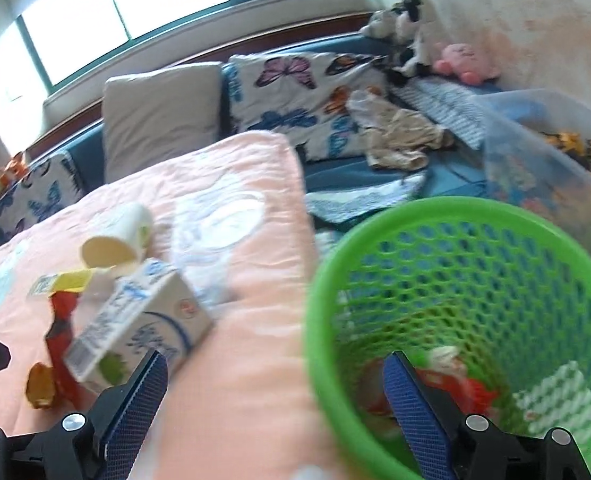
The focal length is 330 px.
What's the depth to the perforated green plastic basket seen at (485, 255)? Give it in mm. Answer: 296 mm from the camera.
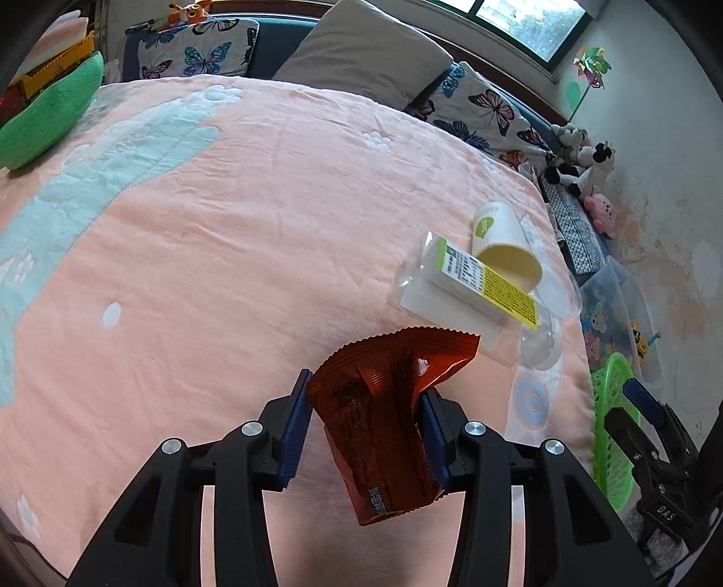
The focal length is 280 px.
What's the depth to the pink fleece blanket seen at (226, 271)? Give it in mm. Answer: 182 mm from the camera.
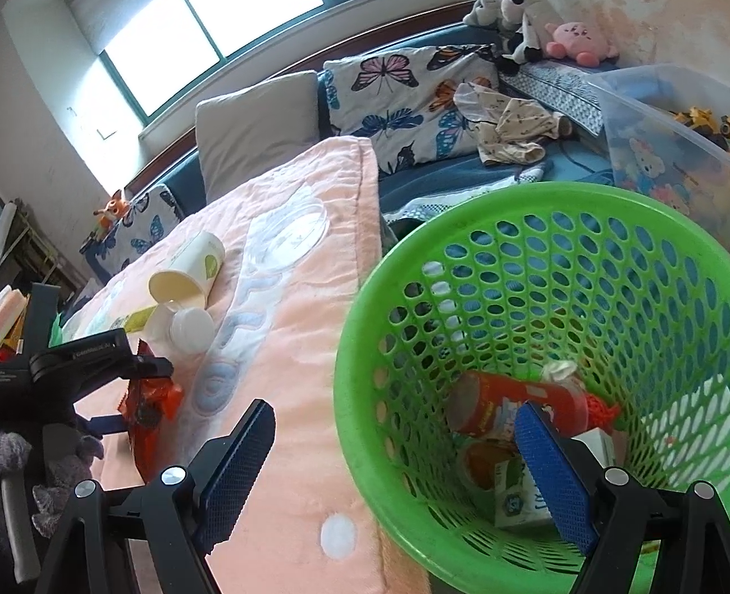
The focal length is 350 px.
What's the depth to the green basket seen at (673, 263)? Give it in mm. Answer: 174 mm from the camera.
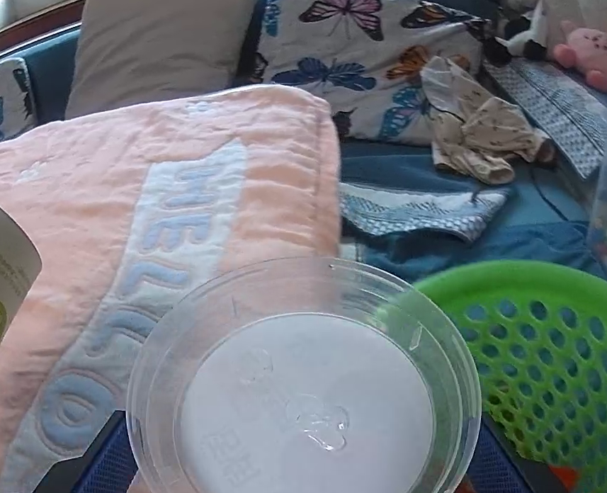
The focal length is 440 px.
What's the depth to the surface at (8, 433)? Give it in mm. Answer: 193 mm from the camera.
